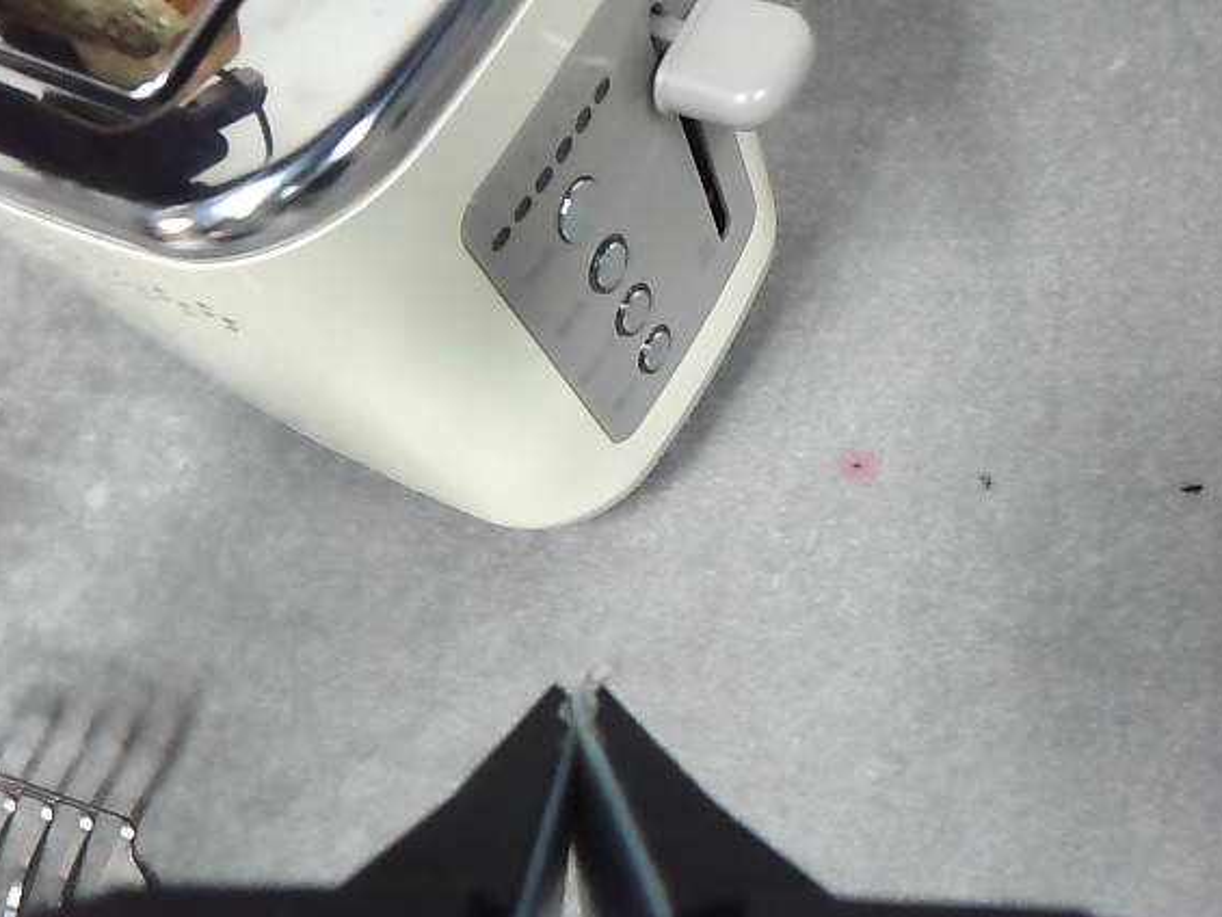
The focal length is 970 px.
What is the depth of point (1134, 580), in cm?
27.0
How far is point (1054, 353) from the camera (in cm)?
29.7
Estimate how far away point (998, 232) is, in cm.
31.5
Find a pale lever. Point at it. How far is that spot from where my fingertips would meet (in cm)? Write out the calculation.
Where the fingertips would meet: pixel (593, 703), depth: about 13.4 cm
Pale lever: pixel (734, 55), depth: about 19.7 cm
Ahead = object depth - fingertip depth = 19.7 - 13.4 = 6.3 cm
Right of the fingertips: about 2.8 cm
Down from the fingertips: about -11.9 cm
Distance = sqrt(ahead^2 + right^2 + down^2) = sqrt(6.3^2 + 2.8^2 + (-11.9)^2) = 13.8 cm
